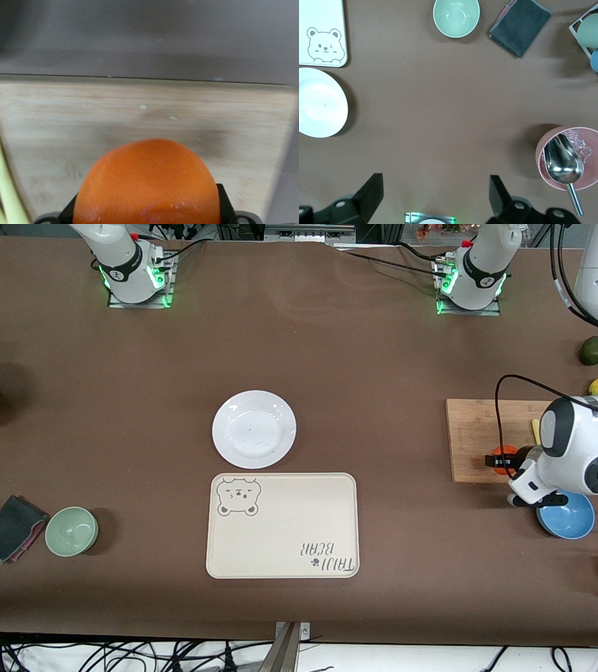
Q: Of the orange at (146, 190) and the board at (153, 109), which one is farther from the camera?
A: the board
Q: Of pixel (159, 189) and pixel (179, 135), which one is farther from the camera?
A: pixel (179, 135)
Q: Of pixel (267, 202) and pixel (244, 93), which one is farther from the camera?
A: pixel (267, 202)
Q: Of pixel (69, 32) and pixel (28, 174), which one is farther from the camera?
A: pixel (28, 174)
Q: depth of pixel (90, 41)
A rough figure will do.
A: 182 millimeters
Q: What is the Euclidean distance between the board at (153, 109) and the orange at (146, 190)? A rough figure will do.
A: 85 millimeters
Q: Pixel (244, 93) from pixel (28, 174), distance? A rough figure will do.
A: 194 millimeters
